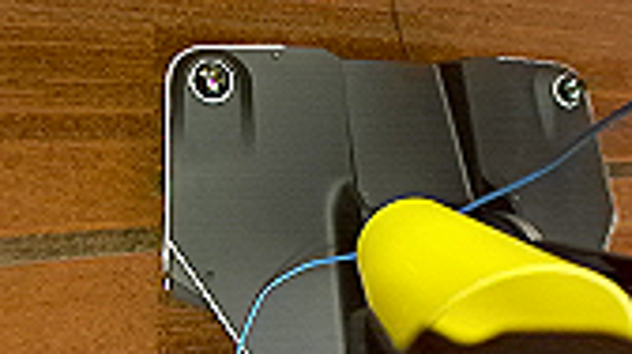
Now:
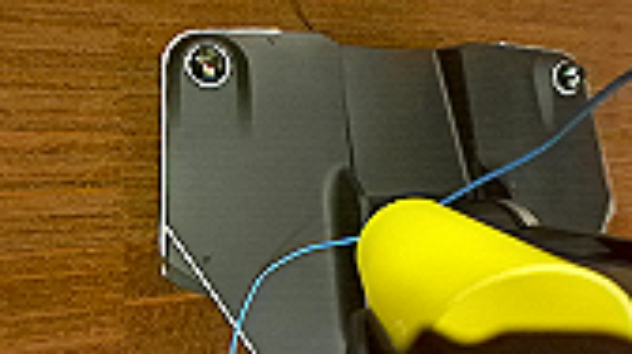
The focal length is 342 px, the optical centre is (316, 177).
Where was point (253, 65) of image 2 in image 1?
[257, 81]
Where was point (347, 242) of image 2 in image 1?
[351, 257]
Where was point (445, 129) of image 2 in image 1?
[447, 142]
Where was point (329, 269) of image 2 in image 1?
[332, 282]
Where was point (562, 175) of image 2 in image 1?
[564, 187]
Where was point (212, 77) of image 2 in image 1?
[216, 92]
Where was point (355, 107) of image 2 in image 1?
[358, 120]
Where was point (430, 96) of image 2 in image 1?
[432, 109]
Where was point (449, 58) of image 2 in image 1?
[449, 72]
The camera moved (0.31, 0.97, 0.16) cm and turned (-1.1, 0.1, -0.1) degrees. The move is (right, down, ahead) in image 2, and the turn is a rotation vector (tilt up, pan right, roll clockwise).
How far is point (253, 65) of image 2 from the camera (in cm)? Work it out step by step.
In image 1: (257, 81)
Lens distortion: small
Corrected for the turn = (257, 81) rotated by (1.1, -0.1, 0.1) degrees = (256, 74)
Disparity in y = 74 − 65 = 9 px, too small to triangulate
Estimated depth ≈ 43.8 cm
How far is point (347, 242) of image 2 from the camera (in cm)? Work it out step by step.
In image 1: (351, 257)
Lens distortion: small
Corrected for the turn = (351, 257) rotated by (1.1, -0.1, 0.1) degrees = (350, 250)
Disparity in y = 250 − 242 = 8 px, too small to triangulate
Estimated depth ≈ 40.3 cm
